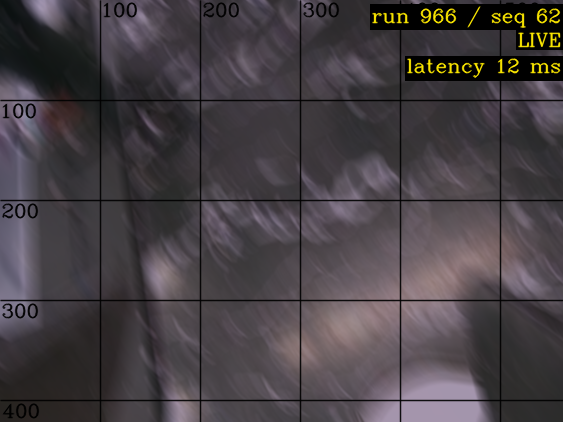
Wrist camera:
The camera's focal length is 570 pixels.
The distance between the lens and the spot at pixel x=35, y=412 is 96 millimeters.
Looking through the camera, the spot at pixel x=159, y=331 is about 414 millimeters away.
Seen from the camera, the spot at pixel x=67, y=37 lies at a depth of 554 millimeters.
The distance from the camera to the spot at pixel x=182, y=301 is 411 millimeters.
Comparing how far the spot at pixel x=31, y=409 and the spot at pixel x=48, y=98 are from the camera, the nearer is the spot at pixel x=31, y=409.
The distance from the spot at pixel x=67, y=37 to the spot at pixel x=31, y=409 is 526 millimeters.
